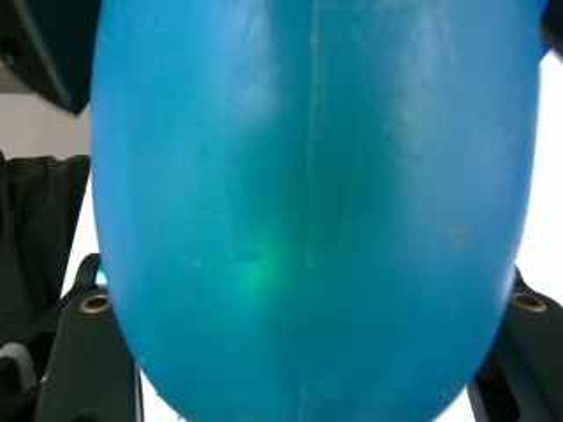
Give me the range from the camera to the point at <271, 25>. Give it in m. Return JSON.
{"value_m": 0.043}
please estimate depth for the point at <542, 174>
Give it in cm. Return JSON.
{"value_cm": 35.7}
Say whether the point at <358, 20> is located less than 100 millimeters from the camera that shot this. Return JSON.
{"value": true}
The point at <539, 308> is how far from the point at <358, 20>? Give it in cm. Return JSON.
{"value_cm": 6.4}
